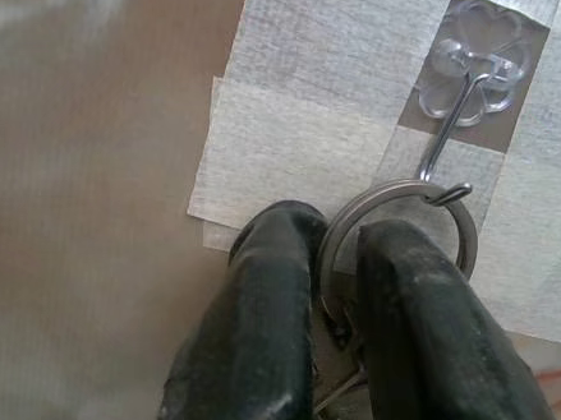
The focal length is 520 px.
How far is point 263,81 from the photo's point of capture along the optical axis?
100 mm

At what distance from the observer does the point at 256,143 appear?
10.4cm

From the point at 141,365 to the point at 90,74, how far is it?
0.068m

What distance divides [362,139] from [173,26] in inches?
1.69

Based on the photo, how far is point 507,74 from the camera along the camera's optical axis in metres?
0.106

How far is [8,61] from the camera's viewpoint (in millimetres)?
92

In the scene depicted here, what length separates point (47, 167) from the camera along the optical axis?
0.331 feet

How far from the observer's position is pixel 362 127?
0.106 metres

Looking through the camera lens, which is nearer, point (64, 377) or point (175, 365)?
point (175, 365)

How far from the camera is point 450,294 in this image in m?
0.070

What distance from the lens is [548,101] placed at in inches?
4.33

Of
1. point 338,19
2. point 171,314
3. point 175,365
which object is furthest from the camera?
point 171,314

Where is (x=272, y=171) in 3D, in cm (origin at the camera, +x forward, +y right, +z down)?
(10.7, -0.2, -0.8)

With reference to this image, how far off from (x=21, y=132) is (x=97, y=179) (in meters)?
0.016

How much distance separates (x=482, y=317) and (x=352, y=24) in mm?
60

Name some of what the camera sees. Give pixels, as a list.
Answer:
- wire hook [454,116]
- key ring [394,185]

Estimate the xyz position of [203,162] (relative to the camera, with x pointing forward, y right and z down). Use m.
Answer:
(0.105, -0.016, -0.010)

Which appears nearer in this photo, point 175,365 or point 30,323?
point 175,365
